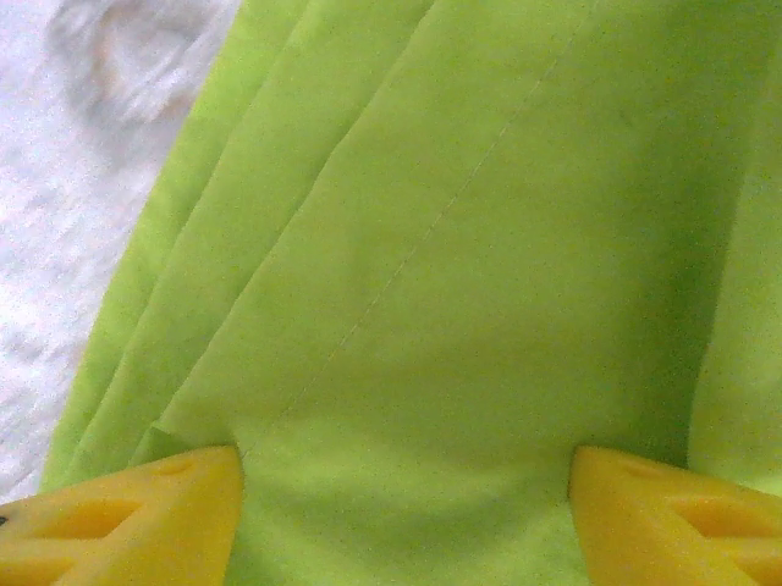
Calculate the gripper-frame translation, excluding approach, that aligns the gripper with the green garment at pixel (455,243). Answer in a sentence. To line the gripper up with the green garment, it should move 0.8 cm right and 4.6 cm up.
